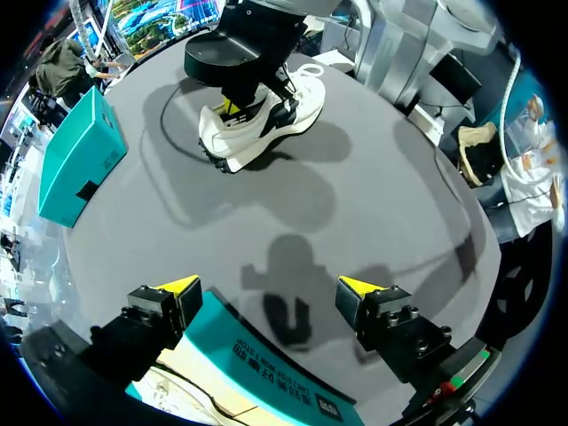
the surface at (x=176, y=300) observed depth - 7.5 cm
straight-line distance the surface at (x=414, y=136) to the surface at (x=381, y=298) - 48.6 cm
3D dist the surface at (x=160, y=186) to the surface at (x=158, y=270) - 16.2 cm
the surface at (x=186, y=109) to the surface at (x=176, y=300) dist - 46.5 cm
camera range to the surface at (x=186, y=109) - 38.0 cm
